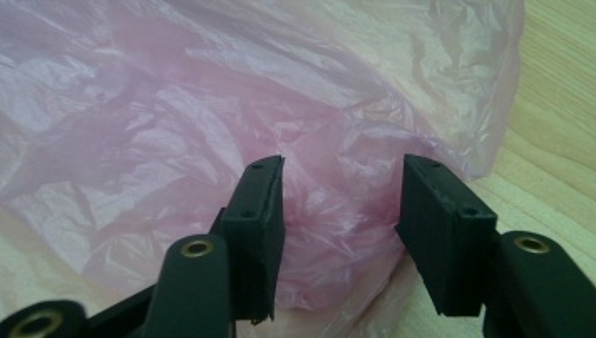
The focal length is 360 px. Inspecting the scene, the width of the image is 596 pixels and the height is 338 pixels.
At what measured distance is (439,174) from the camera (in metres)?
0.08

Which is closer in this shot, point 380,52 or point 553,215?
point 553,215

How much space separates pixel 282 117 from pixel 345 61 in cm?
3.5

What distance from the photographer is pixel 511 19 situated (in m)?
0.15

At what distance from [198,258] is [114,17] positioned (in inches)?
4.33

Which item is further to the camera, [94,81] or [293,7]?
[293,7]

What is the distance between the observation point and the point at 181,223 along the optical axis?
0.322 ft

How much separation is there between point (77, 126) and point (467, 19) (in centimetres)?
14.7

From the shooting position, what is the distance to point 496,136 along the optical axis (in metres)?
0.12

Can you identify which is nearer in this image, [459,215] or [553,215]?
[459,215]

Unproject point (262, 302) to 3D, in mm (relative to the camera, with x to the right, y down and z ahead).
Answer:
(-7, 25, 70)

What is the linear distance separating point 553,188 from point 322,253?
0.272ft

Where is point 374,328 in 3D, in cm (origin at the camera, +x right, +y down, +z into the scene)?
(2.1, 4.3, 9.8)

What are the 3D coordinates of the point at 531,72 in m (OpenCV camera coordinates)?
(0.093, -0.038, 0.139)

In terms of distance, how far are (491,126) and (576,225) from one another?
4.1 cm

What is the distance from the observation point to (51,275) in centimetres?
9.5

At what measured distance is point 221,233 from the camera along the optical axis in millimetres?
70

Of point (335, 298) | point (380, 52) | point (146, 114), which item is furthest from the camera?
point (380, 52)

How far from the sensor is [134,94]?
0.12 meters

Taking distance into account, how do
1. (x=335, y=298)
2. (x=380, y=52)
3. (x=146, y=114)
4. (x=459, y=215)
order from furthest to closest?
(x=380, y=52) > (x=146, y=114) > (x=335, y=298) > (x=459, y=215)

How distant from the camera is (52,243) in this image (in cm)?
9.5

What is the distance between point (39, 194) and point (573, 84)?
18.5 cm

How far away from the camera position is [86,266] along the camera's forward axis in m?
0.09
